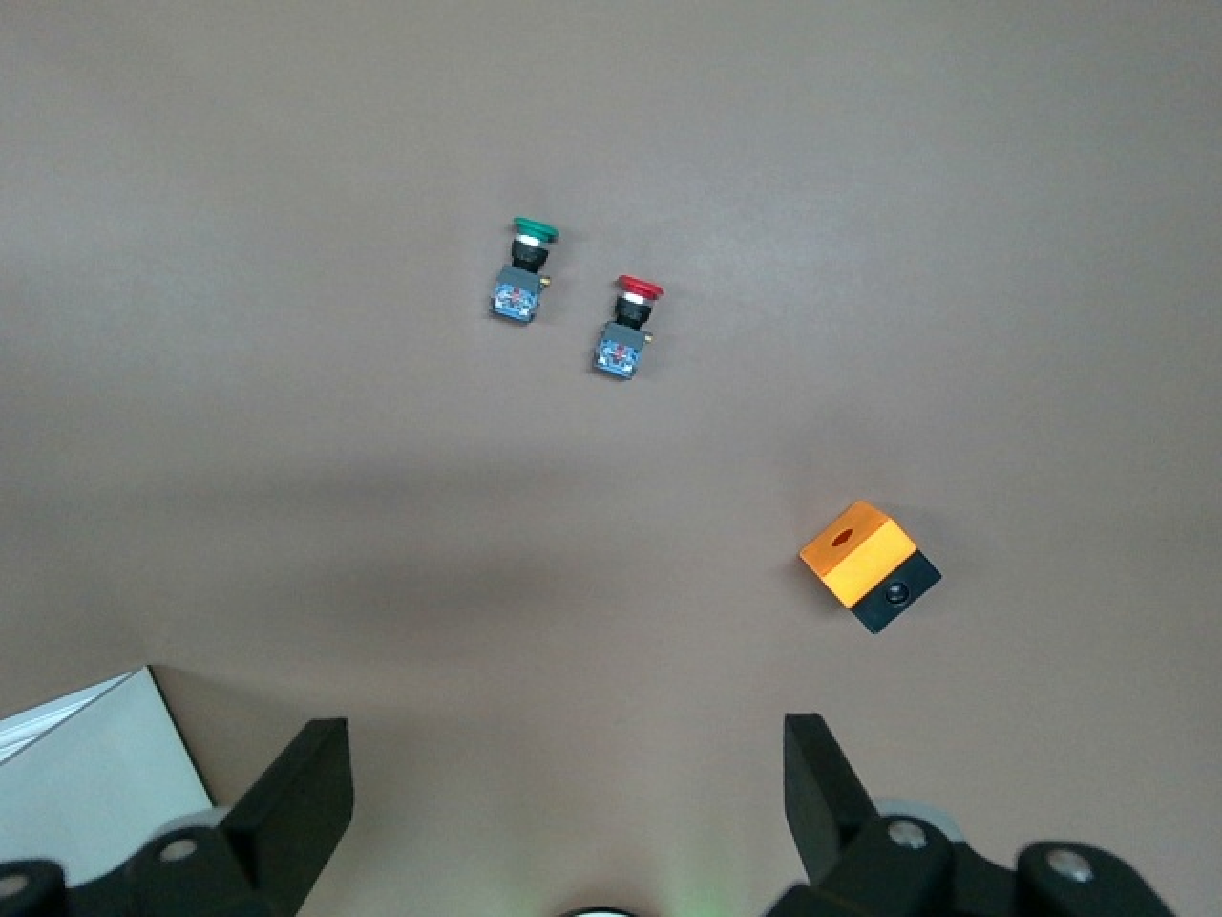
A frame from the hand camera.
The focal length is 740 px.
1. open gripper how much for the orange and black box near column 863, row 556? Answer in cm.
9.1
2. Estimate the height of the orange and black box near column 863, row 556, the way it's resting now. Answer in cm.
7.6
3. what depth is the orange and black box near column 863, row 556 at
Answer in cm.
57.3
